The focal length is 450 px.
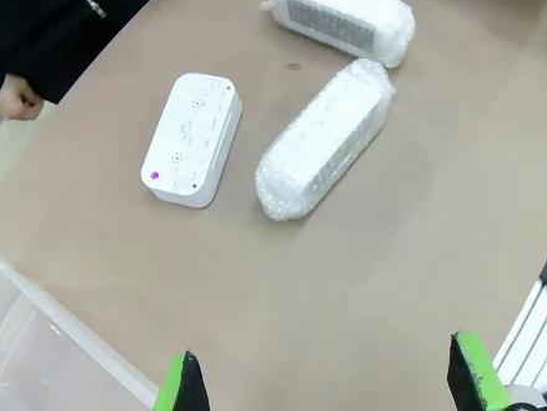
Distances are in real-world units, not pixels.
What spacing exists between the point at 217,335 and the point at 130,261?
125mm

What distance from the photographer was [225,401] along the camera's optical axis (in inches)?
16.56

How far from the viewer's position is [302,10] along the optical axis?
474mm

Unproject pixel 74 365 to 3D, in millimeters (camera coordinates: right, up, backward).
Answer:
(-223, -174, -448)

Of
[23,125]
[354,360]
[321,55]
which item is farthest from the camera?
[23,125]

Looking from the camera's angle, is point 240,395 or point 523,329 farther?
point 523,329

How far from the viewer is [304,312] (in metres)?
0.438

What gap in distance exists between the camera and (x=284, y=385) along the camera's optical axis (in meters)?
0.420

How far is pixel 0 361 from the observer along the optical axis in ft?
1.497

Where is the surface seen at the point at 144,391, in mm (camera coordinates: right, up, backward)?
(-107, -150, -337)

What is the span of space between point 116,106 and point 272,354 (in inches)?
13.59

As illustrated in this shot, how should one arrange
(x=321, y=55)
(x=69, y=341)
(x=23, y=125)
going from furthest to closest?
(x=23, y=125), (x=321, y=55), (x=69, y=341)

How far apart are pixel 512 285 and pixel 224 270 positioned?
0.302m

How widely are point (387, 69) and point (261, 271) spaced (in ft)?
0.900

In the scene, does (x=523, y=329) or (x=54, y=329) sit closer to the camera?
(x=54, y=329)

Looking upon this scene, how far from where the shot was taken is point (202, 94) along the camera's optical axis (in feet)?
1.525

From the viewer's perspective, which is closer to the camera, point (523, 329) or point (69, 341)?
point (69, 341)

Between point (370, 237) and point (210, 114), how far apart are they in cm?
20.7

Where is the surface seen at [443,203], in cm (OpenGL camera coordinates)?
(17.9, 0.4, -45.2)

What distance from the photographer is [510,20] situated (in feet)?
1.668

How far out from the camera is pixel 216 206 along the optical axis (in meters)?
0.478

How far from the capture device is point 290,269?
451 millimetres

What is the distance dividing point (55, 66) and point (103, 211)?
36.6cm
